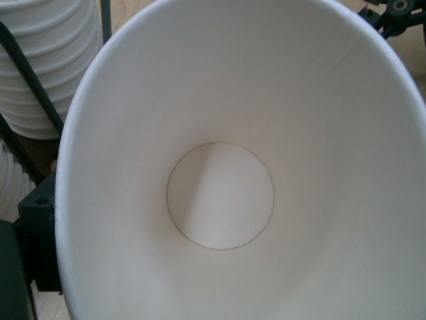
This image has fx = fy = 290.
closer to camera (the spot at pixel (x=53, y=274) vs the spot at pixel (x=60, y=12)): the spot at pixel (x=53, y=274)
closer to camera (the spot at pixel (x=51, y=88) vs the spot at pixel (x=3, y=187)): the spot at pixel (x=3, y=187)
closer to camera (the spot at pixel (x=68, y=25) vs the spot at pixel (x=34, y=180)): the spot at pixel (x=68, y=25)
camera-to-spot at pixel (x=31, y=232) distance: 0.062 meters
dist the spot at pixel (x=60, y=12) to the spot at pixel (x=34, y=180): 0.110 meters
the spot at pixel (x=53, y=274) to the spot at pixel (x=51, y=88) straight line: 0.140 meters
